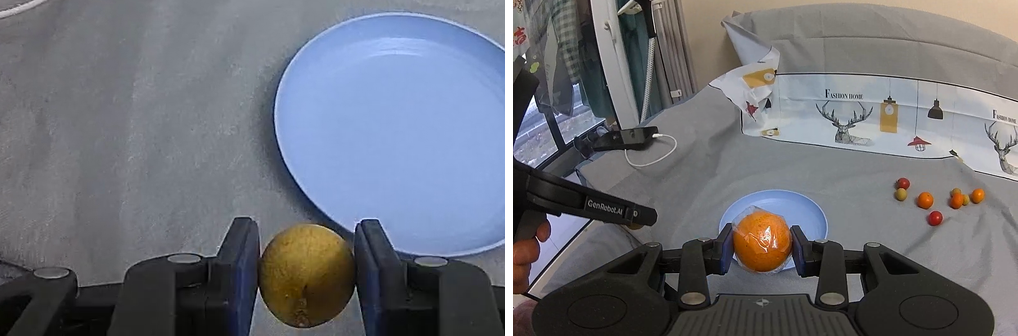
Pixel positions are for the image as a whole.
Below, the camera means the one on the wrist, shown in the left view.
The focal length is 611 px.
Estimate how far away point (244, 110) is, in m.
0.413
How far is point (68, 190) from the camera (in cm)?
31.6
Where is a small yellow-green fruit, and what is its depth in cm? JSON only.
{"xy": [305, 277], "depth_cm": 12.7}
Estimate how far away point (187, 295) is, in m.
0.100
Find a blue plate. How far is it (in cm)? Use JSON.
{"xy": [414, 64], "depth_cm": 44.1}
